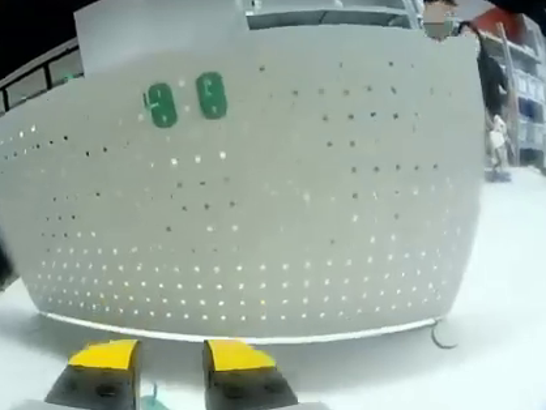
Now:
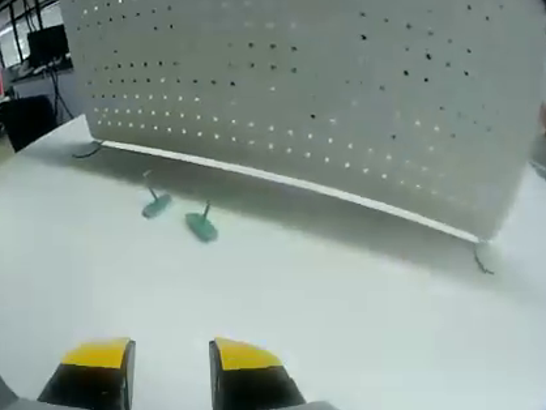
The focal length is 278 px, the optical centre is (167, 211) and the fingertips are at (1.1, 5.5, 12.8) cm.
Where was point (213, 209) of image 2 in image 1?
[161, 388]
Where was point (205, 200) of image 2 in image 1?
[153, 379]
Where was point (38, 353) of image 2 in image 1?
out of view
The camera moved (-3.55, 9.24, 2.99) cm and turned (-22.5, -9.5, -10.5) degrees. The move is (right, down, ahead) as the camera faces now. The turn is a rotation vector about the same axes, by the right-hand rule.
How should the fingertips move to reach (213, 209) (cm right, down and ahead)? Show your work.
In image 1: (161, 388)
Lens distortion: too large to triangulate
Estimated depth ~ 32.8 cm
Right of the camera = (x - centre x) * depth / focal length = (213 - 167) * 32.8 / 278 = 5.4 cm
Down from the camera = (y - centre y) * depth / focal length = (209 - 211) * 32.8 / 278 = -0.2 cm
Offset = (right, down, depth) - fingertips = (5.4, -0.2, 32.8) - (1.1, 5.5, 12.8) = (4.3, -5.7, 20.0) cm
Between the fingers? no
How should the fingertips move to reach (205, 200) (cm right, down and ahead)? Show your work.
In image 1: (153, 379)
Lens distortion: too large to triangulate
Estimated depth ~ 34.2 cm
Right of the camera = (x - centre x) * depth / focal length = (205 - 167) * 34.2 / 278 = 4.7 cm
Down from the camera = (y - centre y) * depth / focal length = (200 - 211) * 34.2 / 278 = -1.4 cm
Offset = (right, down, depth) - fingertips = (4.7, -1.4, 34.2) - (1.1, 5.5, 12.8) = (3.6, -6.9, 21.4) cm
Between the fingers? no
